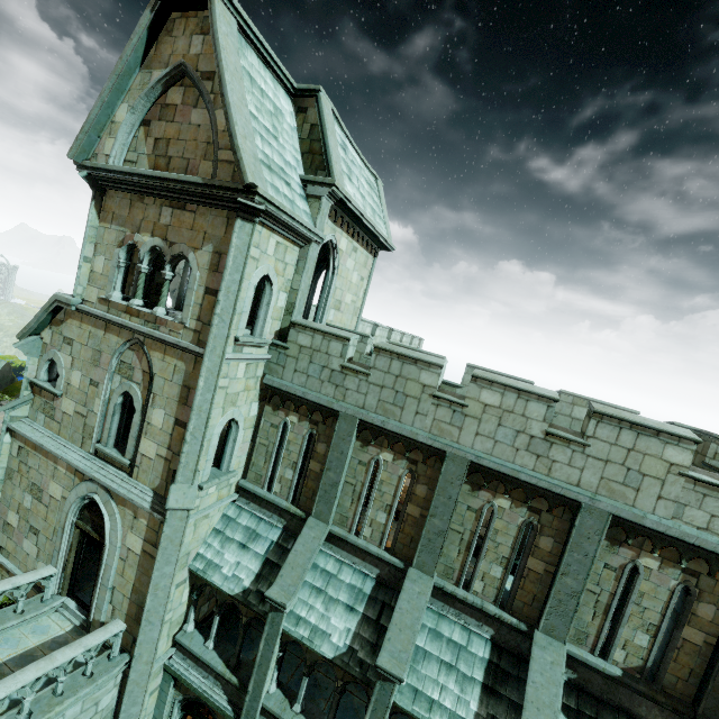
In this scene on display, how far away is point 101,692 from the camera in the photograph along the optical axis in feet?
31.1

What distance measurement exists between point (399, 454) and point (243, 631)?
22.9 feet

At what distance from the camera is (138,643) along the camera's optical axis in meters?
9.70

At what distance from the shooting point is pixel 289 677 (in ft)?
38.5

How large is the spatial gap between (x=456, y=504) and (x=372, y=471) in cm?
247

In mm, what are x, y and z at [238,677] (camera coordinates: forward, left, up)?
(10367, 3483, -9185)

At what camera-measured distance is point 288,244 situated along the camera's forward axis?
10.9 m

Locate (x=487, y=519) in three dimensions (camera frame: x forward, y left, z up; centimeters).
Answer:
(1236, -438, -550)

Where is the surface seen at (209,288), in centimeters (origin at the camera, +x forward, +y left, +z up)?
(943, 393, 187)

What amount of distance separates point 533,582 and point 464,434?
3951 mm

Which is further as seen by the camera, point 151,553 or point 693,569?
point 151,553

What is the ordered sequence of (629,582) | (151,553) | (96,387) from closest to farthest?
(629,582) → (151,553) → (96,387)

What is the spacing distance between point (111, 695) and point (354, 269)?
51.8 ft

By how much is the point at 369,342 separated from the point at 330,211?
491 centimetres

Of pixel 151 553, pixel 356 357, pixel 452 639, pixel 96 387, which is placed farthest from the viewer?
pixel 356 357

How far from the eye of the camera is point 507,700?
27.5ft

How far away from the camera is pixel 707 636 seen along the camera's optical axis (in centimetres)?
772

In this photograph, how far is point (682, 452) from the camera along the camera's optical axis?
304 inches

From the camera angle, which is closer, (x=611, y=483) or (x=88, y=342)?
(x=611, y=483)

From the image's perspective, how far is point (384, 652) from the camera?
8.66m

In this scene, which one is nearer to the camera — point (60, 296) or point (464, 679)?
point (464, 679)

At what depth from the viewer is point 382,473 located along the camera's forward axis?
1032 centimetres

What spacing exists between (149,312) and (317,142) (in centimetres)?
737
